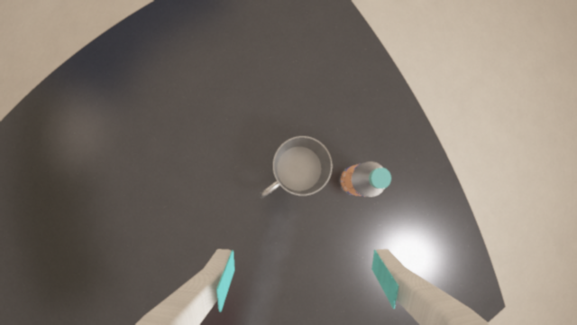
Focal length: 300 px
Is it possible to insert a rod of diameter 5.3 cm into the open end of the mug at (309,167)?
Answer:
Yes
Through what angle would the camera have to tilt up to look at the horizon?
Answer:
85°
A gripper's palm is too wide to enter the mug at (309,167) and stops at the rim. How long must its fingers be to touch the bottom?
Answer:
8.1 cm
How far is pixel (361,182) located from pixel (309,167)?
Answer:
14.6 cm
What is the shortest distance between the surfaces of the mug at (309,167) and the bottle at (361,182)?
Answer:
3.2 cm
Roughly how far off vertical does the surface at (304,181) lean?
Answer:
90°
